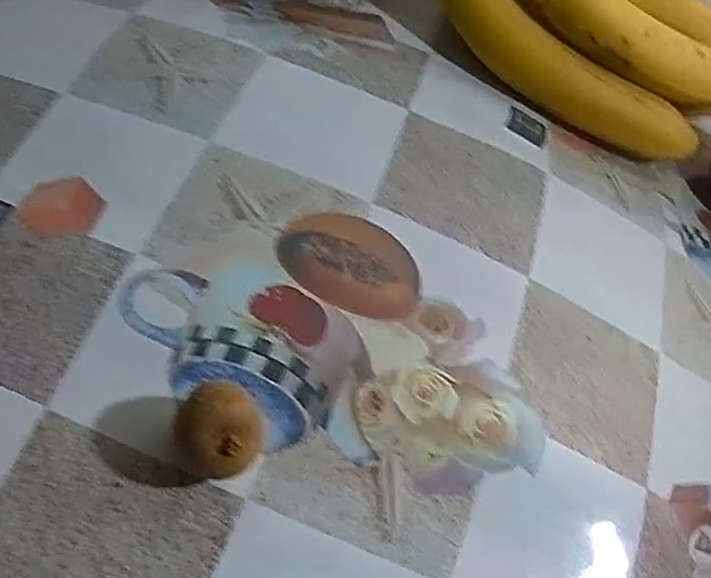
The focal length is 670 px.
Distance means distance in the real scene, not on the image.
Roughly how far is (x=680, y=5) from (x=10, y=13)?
34.2cm

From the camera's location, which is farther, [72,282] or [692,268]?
[692,268]

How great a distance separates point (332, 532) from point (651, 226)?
8.36 inches

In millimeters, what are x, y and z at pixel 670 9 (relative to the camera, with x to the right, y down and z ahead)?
(178, -157, 313)

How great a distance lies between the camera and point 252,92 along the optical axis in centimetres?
27.0

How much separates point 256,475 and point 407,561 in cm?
5.2

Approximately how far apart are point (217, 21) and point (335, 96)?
0.233 ft

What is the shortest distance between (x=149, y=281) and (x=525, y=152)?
178 mm

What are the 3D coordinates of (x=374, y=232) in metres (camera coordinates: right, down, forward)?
(0.007, -0.021, 0.244)

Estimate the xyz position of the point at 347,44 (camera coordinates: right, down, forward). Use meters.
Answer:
(0.001, -0.118, 0.306)

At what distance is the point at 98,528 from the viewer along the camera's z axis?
0.163 m

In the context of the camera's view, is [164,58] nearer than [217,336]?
No

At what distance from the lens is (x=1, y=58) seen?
25.1cm

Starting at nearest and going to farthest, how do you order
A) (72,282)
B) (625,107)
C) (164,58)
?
(72,282) → (164,58) → (625,107)

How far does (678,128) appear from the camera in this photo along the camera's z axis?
0.307m

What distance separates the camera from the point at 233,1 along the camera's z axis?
1.014 ft

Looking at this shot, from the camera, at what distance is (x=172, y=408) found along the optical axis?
0.188 meters

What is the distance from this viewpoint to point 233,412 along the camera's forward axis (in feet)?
0.556

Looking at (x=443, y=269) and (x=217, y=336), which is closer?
(x=217, y=336)

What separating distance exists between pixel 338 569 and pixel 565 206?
18.4 centimetres

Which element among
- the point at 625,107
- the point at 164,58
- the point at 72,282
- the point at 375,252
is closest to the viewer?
the point at 72,282

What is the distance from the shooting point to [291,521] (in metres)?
0.180

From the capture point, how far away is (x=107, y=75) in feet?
0.844
